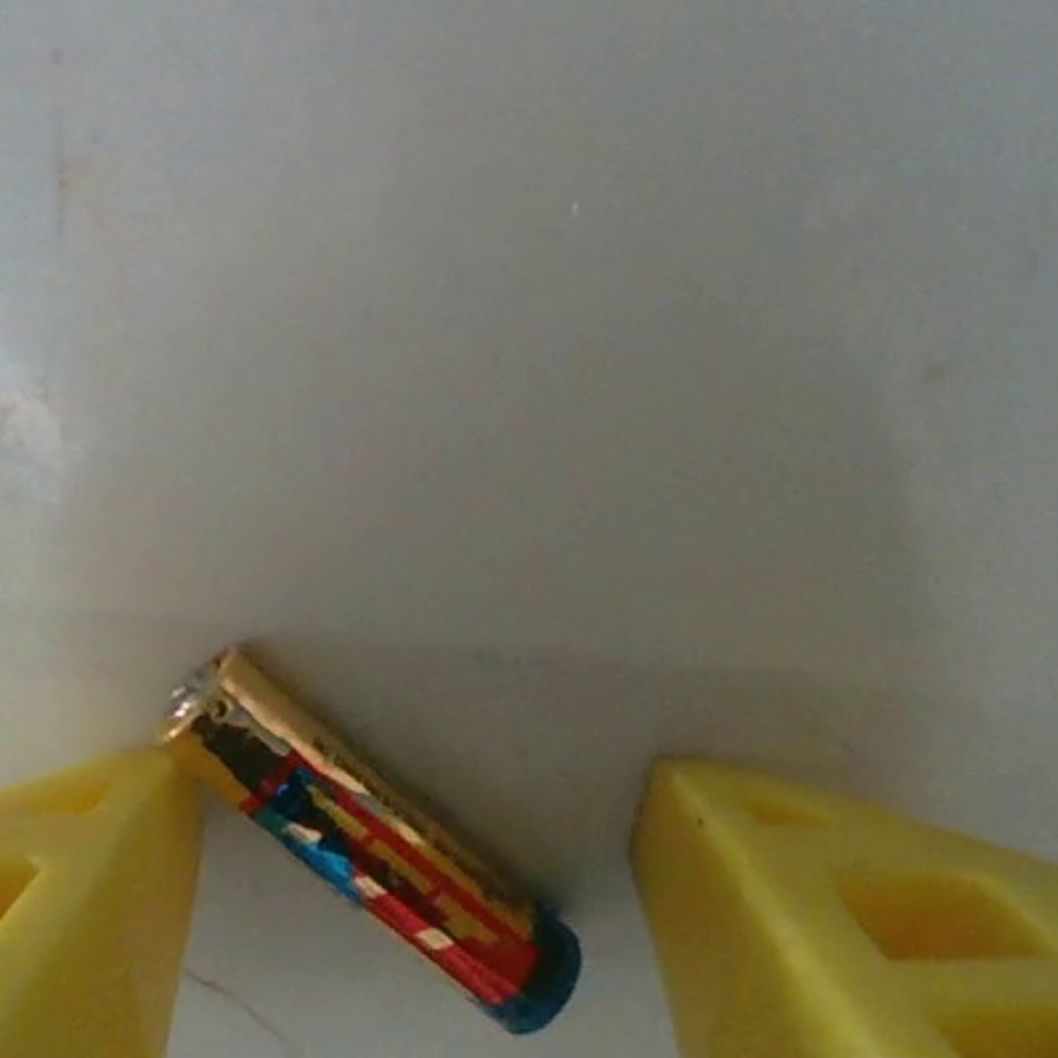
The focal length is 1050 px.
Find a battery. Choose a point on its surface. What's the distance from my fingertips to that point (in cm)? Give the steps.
Where the fingertips would meet: pixel (428, 797), depth ≈ 9.4 cm
Battery: pixel (239, 730), depth ≈ 8.2 cm
Forward = object depth - fingertip depth = 8.2 - 9.4 = -1.2 cm
Right of the fingertips ≈ -1.5 cm
Down from the fingertips ≈ -1.0 cm
Straight-line distance = sqrt(forward^2 + right^2 + down^2) = sqrt((-1.2)^2 + (-1.5)^2 + (-1.0)^2) = 2.2 cm
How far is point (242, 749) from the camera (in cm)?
8.2
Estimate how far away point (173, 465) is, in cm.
8.3
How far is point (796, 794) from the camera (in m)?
0.08
